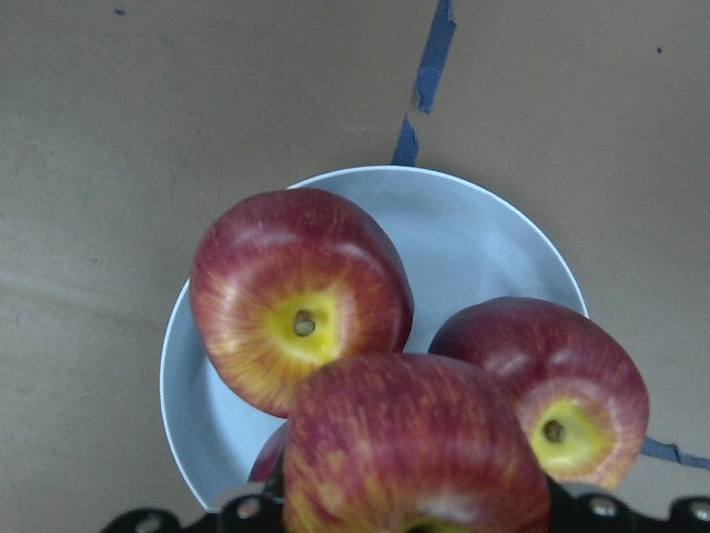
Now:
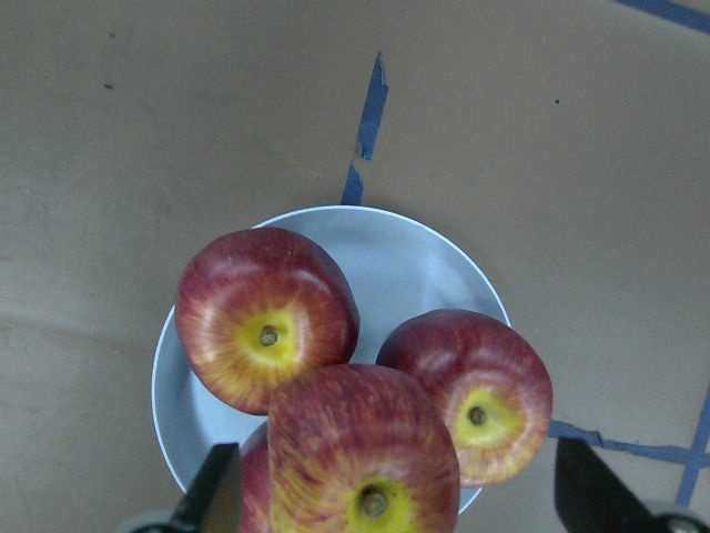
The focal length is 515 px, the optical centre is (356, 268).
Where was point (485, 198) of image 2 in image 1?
[563, 165]
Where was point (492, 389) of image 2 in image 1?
[578, 401]
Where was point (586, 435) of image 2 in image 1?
[661, 448]
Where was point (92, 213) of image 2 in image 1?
[96, 164]
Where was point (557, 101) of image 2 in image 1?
[660, 50]
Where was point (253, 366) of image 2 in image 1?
[284, 361]
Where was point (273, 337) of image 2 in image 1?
[310, 325]
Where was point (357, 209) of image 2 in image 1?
[412, 171]
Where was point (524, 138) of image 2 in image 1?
[615, 94]
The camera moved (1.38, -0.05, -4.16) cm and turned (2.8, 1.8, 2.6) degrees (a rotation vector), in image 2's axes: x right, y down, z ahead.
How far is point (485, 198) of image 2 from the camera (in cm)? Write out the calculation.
Same point in image 1: (563, 165)
Lens distortion: small
Without the rotation = (563, 165) rotated by (-2.8, -1.8, -2.6) degrees = (539, 183)
Parallax in x = 539 − 485 = 54 px
Pixels from centre = 539 − 356 = 183 px
Depth = (focal length × move right − pixels from centre × move ahead) ÷ parallax = (515 × 1.38 − 183 × (-4.16)) ÷ 54 = (710.7 − (-761.28)) ÷ 54 = 1471.98 ÷ 54 = 27.3 cm
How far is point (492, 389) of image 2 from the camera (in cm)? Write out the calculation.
Same point in image 1: (578, 401)
Lens distortion: small
Without the rotation = (578, 401) rotated by (-2.8, -1.8, -2.6) degrees = (568, 416)
Parallax in x = 568 − 492 = 76 px
Pixels from centre = 568 − 356 = 212 px
Depth = (focal length × move right − pixels from centre × move ahead) ÷ parallax = (515 × 1.38 − 212 × (-4.16)) ÷ 76 = (710.7 − (-881.92)) ÷ 76 = 1592.62 ÷ 76 = 21.0 cm
